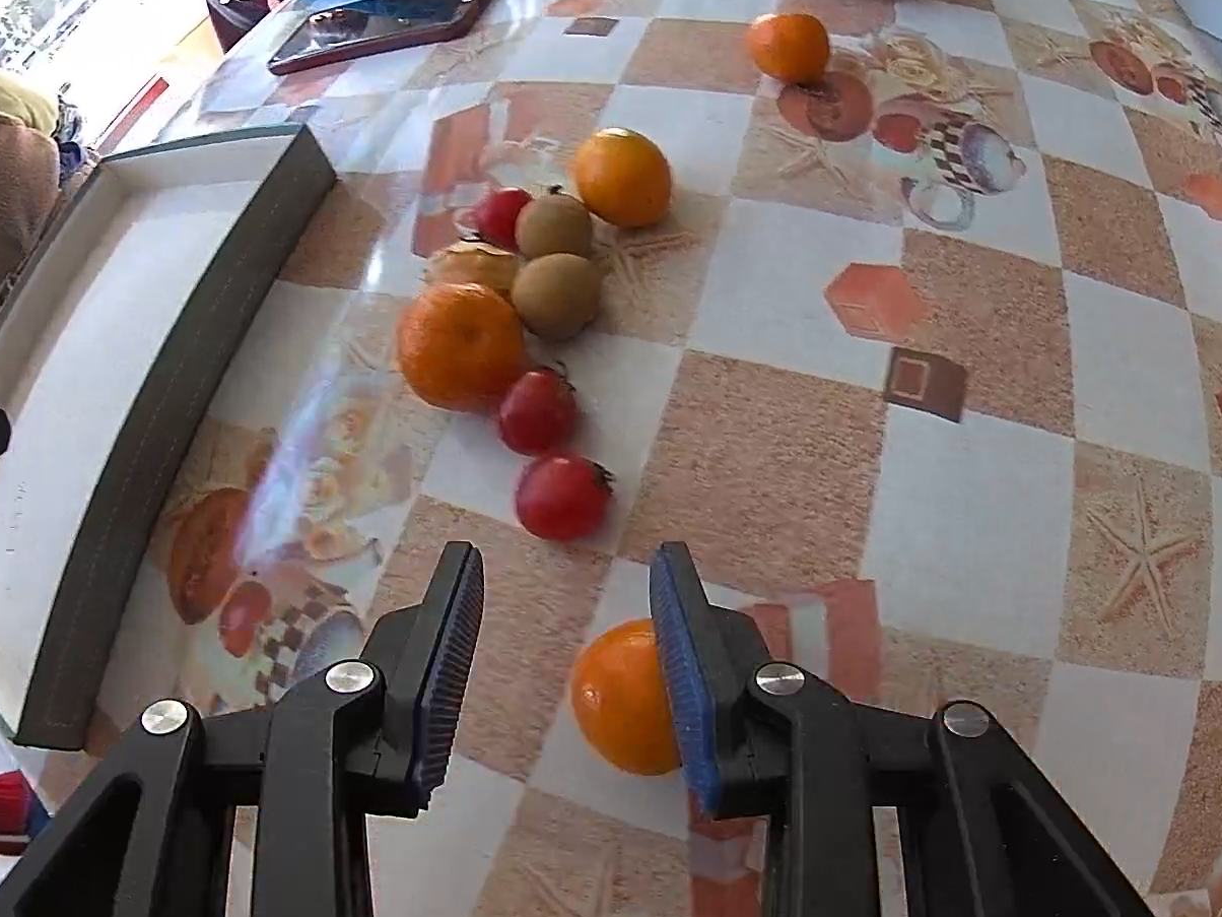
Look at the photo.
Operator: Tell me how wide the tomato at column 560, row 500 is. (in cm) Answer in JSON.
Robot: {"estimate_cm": 2.3}
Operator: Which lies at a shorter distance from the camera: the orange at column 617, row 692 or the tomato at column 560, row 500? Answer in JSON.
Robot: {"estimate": "orange"}
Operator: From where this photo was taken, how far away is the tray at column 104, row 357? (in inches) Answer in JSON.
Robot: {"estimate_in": 10.2}
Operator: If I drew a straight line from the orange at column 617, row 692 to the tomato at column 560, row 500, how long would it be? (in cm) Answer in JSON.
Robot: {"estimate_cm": 5.3}
